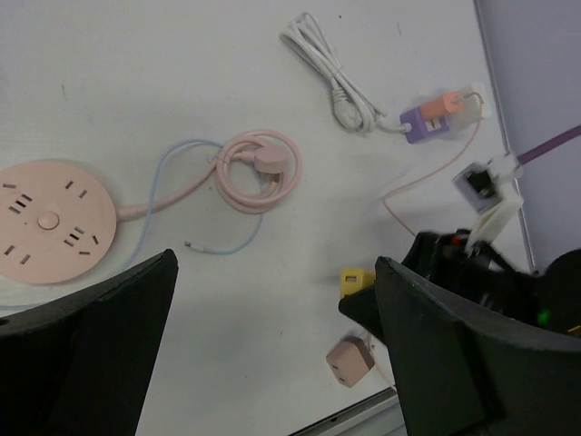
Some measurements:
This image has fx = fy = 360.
Verify: the surface at (175, 102) has smaller depth from the camera than the surface at (107, 398). Answer yes or no. no
how far away is the surface at (51, 236) from the camera in this shot 0.286 meters
How much distance separates the camera from the surface at (332, 341)? 0.436 meters
Estimate how far from the lens the surface at (34, 326) is. 0.074 meters
Which of the two, the surface at (94, 237) or the surface at (425, 362), is further from the camera? the surface at (94, 237)
